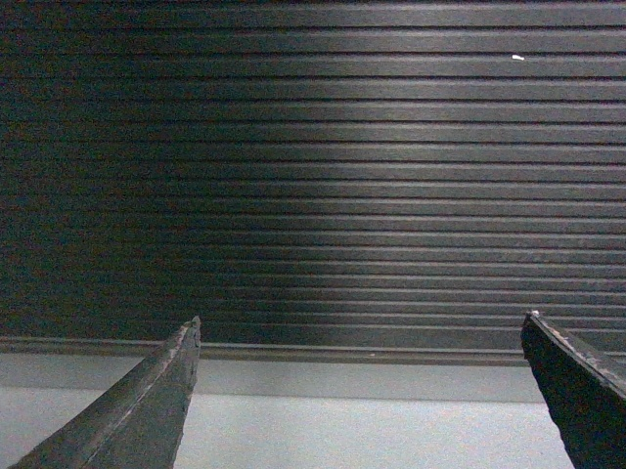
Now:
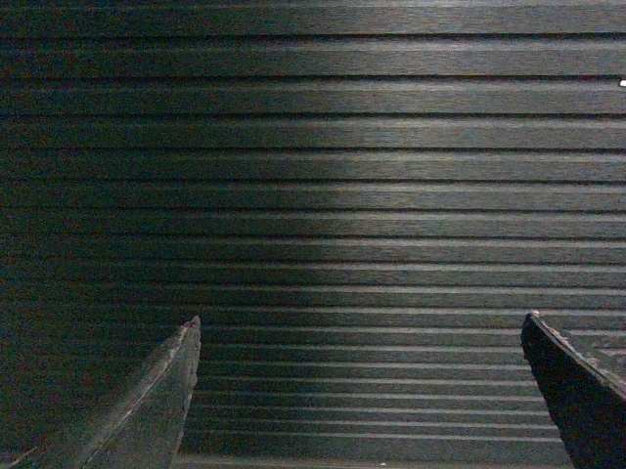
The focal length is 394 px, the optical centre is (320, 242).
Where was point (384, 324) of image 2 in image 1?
[373, 243]
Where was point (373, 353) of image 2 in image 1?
[365, 266]
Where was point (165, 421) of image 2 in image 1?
on the gripper
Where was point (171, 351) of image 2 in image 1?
on the gripper
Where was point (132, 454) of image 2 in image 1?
on the gripper
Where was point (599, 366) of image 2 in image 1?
on the gripper
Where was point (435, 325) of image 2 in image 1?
[409, 244]
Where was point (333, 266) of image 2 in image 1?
[335, 197]
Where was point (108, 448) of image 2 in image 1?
on the gripper
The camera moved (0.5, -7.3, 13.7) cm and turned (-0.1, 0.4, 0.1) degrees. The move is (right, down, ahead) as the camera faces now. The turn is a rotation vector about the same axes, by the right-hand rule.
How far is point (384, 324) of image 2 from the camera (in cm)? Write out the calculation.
Same point in image 1: (373, 243)
Lens distortion: small
With the camera's turn undone = (373, 243) rotated by (0.1, -0.4, -0.1) degrees = (370, 242)
Disparity in y = 242 − 324 = -82 px
Pixels from centre = 242 − 242 = 0 px
Depth = (focal length × move down − pixels from centre × move ahead) ÷ disparity = (394 × (-7.3) − 0 × 13.7) ÷ (-82) = (-2876.2 − 0) ÷ (-82) = -2876.2 ÷ (-82) = 35.1 cm
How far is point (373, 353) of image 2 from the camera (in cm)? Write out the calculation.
Same point in image 1: (365, 266)
Lens distortion: small
With the camera's turn undone = (365, 266) rotated by (0.1, -0.4, -0.1) degrees = (362, 265)
Disparity in y = 265 − 353 = -88 px
Pixels from centre = 265 − 242 = 23 px
Depth = (focal length × move down − pixels from centre × move ahead) ÷ disparity = (394 × (-7.3) − 23 × 13.7) ÷ (-88) = (-2876.2 − 315.1) ÷ (-88) = -3191.3 ÷ (-88) = 36.3 cm
